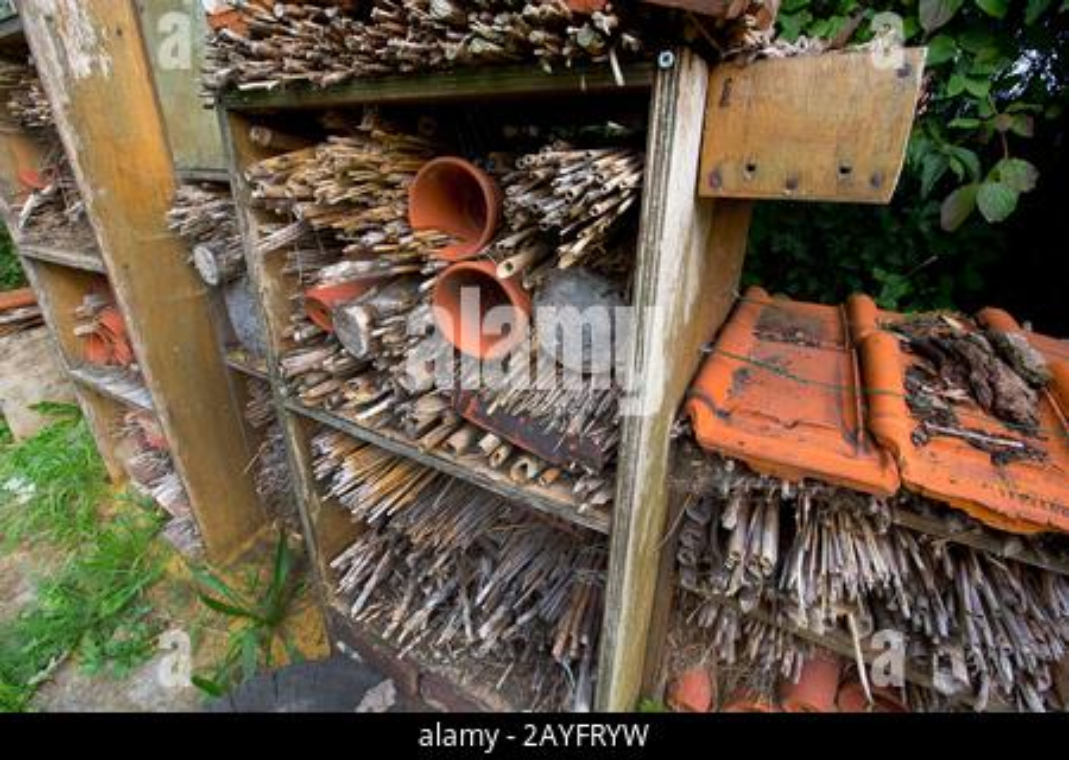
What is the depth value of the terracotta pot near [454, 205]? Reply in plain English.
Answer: The range from the camera to the terracotta pot near [454, 205] is 0.86 metres.
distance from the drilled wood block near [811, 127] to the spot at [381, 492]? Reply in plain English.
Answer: In the real scene, the drilled wood block near [811, 127] and the spot at [381, 492] are separated by 0.84 metres, point to point.
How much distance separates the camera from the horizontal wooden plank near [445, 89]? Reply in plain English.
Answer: The camera depth at the horizontal wooden plank near [445, 89] is 0.69 metres.
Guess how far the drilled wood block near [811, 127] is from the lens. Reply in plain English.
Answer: The drilled wood block near [811, 127] is at a depth of 0.61 metres.
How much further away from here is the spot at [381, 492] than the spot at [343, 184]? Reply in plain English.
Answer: Depth-wise, the spot at [381, 492] exceeds the spot at [343, 184] by 0.22 metres.
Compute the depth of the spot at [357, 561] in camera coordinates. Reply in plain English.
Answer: The depth of the spot at [357, 561] is 1.21 metres.
